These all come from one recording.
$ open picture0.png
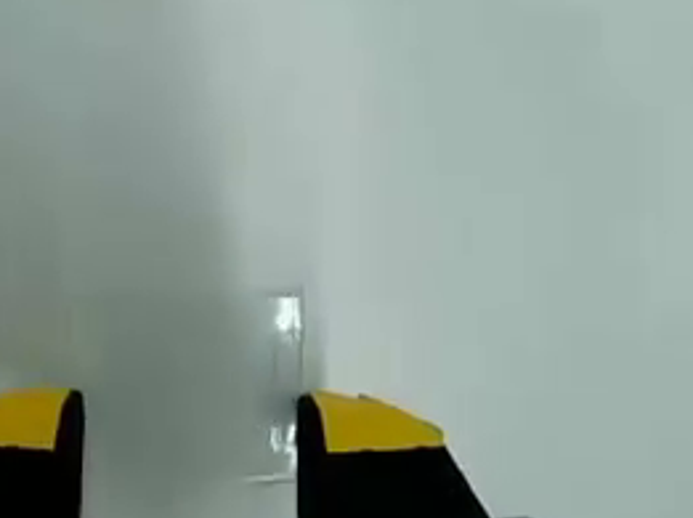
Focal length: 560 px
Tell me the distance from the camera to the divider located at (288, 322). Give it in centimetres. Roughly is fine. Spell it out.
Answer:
thirteen centimetres
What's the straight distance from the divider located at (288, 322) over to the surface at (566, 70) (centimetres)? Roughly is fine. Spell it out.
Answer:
ten centimetres
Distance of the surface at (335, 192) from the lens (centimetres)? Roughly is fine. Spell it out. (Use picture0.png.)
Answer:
thirteen centimetres
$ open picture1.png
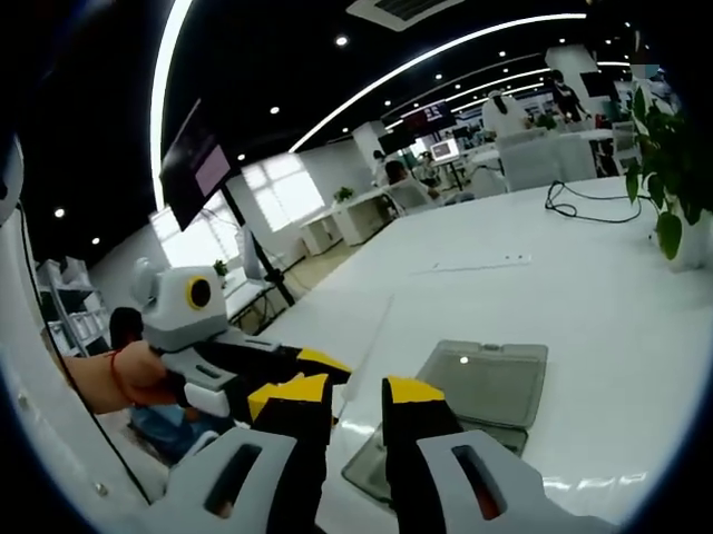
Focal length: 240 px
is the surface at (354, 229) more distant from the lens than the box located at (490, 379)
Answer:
yes
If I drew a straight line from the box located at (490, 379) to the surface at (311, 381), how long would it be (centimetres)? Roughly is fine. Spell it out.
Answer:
twenty-four centimetres
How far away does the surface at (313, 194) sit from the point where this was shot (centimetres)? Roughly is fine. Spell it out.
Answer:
five hundred sixty-five centimetres
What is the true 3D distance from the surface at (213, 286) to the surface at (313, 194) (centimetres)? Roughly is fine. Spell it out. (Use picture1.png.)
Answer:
five hundred ninety-one centimetres
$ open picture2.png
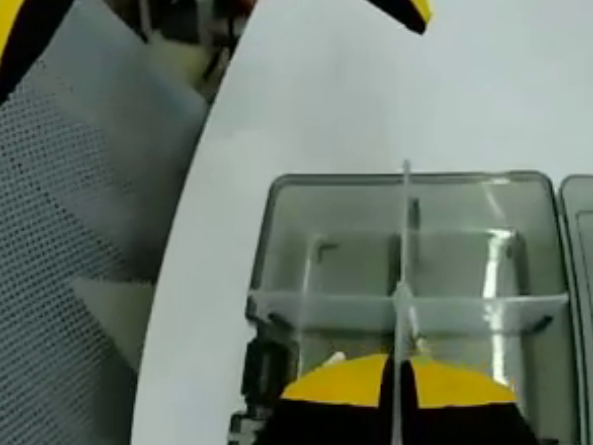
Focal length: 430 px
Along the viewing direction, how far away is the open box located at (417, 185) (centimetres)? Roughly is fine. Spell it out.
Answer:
sixteen centimetres
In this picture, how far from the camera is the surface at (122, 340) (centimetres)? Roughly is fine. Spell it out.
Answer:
twenty-three centimetres
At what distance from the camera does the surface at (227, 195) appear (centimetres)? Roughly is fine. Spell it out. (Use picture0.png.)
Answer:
twelve centimetres
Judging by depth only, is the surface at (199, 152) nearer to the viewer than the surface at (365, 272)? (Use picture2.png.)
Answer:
no
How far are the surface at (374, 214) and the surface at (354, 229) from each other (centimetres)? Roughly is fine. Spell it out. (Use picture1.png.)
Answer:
fifty-six centimetres
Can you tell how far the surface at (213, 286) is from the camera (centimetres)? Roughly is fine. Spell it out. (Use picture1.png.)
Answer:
seventeen centimetres
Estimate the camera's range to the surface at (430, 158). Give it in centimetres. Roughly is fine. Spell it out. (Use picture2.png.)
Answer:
twenty-two centimetres
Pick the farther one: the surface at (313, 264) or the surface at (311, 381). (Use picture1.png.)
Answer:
the surface at (313, 264)
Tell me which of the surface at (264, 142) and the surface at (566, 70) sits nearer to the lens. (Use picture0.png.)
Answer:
the surface at (264, 142)
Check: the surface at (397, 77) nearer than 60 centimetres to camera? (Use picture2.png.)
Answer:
yes
